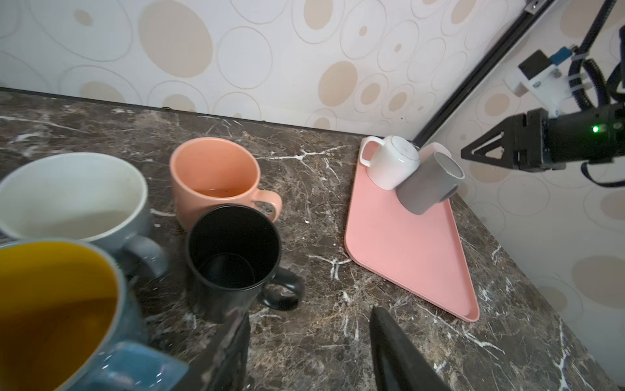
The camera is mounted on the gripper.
> Was the camera aimed too far right to have the handle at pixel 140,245 centred?
yes
> Making a collage where they overlap and the real depth order is kept, which of the glossy black ceramic mug or the handle goes behind?
the glossy black ceramic mug
> Relative to the handle, does the glossy black ceramic mug belong to the foreground or the background of the shot?
the background
> Which side of the handle do I nudge, left or right, so it ends up closer to the middle of the image?
left
> Should the operator aim the camera further left or right to push the pink tray at pixel 407,246 out of the frame sooner?
left
> A person stands in front of the camera, facing it. Which of their hands, right or left, is farther from the pink tray at pixel 407,246?
right
